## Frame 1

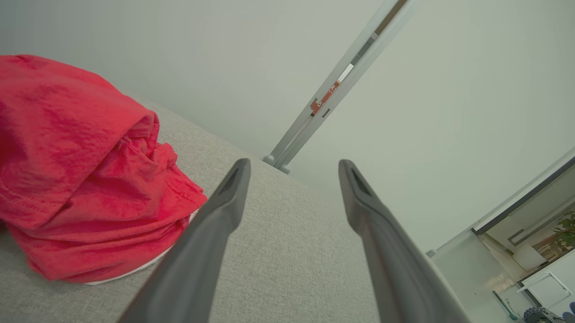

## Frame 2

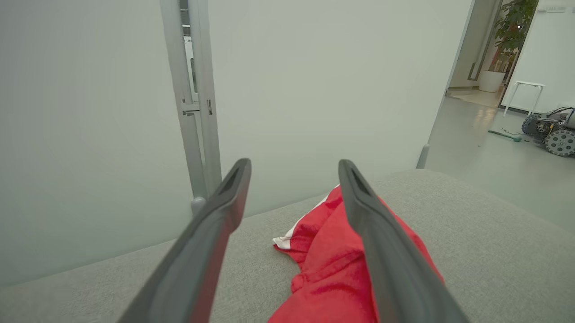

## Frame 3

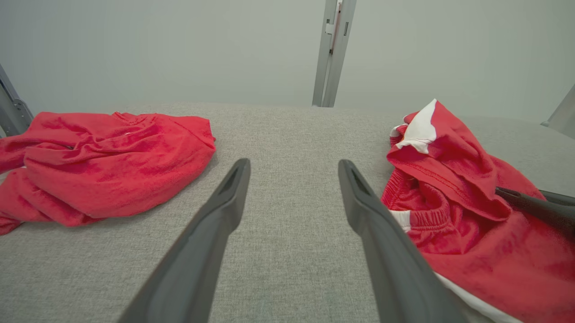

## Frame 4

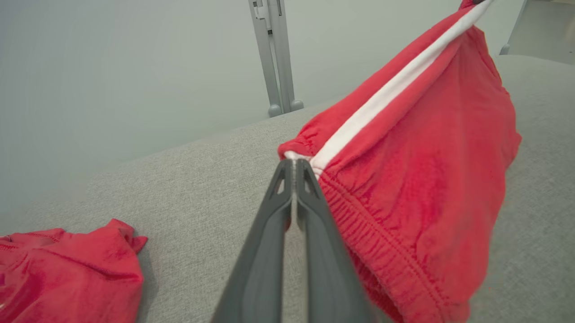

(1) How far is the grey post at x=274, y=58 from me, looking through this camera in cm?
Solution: 58.6 cm.
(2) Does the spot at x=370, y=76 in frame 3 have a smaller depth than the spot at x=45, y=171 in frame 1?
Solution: No.
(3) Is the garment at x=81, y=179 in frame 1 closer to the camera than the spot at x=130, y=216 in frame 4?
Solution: Yes.
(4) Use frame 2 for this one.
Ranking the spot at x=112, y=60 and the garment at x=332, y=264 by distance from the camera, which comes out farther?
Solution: The spot at x=112, y=60.
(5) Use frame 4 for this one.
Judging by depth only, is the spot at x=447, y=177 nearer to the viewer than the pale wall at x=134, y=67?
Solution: Yes.
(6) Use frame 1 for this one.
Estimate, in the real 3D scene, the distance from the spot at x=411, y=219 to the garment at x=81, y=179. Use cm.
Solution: 113.6 cm.
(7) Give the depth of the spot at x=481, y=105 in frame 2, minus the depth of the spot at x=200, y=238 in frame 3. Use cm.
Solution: 338.0 cm.
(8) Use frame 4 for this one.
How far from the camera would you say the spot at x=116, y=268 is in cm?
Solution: 15.0 cm.
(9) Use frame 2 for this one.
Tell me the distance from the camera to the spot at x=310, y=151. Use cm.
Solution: 70.1 cm.
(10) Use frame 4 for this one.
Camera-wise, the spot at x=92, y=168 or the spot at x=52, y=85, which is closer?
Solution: The spot at x=52, y=85.
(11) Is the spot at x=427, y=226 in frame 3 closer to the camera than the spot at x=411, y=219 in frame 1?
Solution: Yes.
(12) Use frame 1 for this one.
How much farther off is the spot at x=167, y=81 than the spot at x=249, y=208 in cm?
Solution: 33.2 cm.
